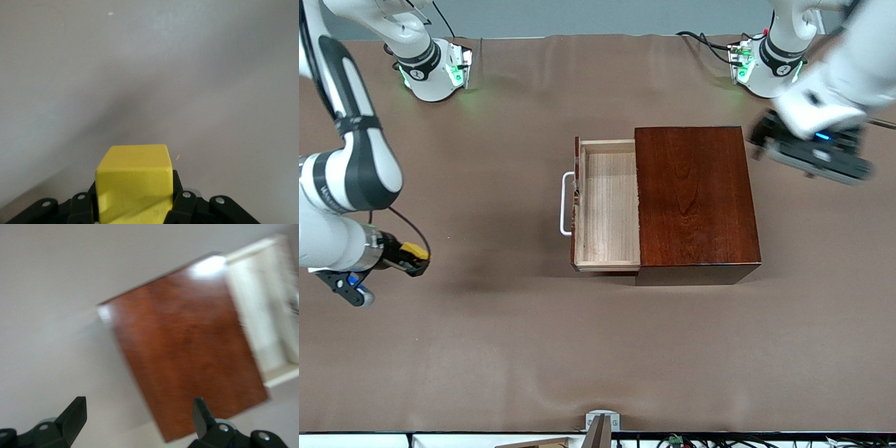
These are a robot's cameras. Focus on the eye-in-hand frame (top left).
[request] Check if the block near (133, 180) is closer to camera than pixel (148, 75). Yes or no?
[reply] Yes.
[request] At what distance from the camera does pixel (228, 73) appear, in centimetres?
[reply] 29.8cm.
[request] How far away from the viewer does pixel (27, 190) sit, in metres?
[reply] 0.359m.
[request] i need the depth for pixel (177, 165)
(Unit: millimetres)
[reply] 347mm.
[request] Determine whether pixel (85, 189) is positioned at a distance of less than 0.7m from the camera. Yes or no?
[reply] Yes.
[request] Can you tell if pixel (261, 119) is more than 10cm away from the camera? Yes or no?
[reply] Yes.
